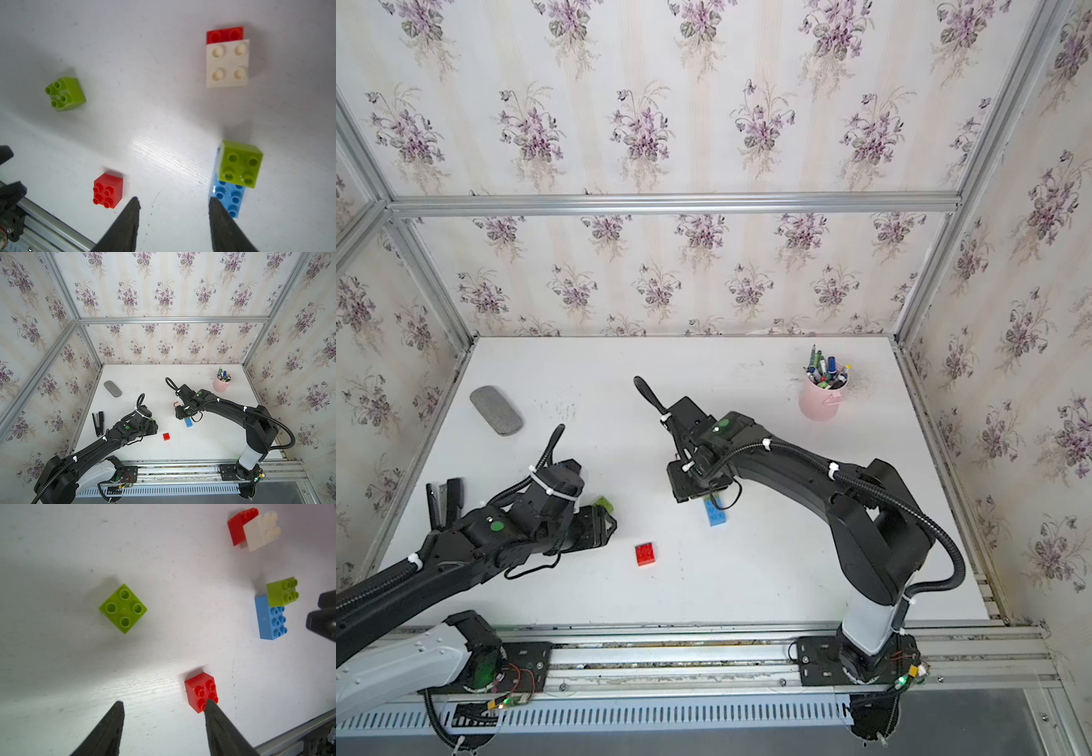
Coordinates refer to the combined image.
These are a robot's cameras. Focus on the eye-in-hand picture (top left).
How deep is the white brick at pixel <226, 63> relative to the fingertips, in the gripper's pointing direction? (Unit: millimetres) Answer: Approximately 56 millimetres
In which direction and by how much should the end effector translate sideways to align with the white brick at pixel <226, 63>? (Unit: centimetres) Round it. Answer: Right: 4 centimetres
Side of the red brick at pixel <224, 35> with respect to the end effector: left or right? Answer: Right
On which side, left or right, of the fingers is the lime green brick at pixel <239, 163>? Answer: Right
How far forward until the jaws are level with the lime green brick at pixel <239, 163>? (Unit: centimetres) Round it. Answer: Approximately 3 centimetres
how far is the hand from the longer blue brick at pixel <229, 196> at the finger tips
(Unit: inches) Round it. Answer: Approximately 3 inches
